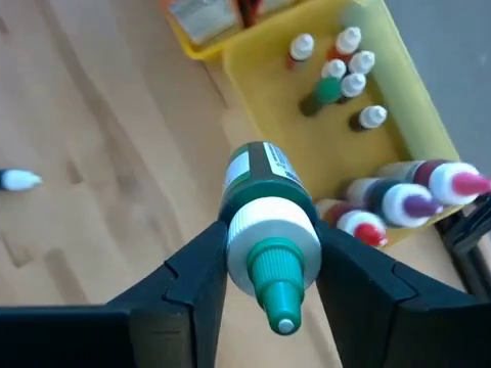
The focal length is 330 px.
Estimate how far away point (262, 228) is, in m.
0.088
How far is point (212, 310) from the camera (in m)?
0.082
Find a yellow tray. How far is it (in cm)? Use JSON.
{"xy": [336, 154], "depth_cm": 30.6}
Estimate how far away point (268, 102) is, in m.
0.302
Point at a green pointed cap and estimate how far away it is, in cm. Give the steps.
Pixel: (274, 259)
Edge pixels: (255, 287), (303, 285)
Span in pixels = √((303 − 255)² + (287 − 285)²) = 48 px
Actual span ≈ 1.1 cm
Distance = focal length × actual span / span in pixels = 330 × 1.1 / 48 = 7.6 cm
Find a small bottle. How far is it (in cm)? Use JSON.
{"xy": [454, 182], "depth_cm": 20.8}
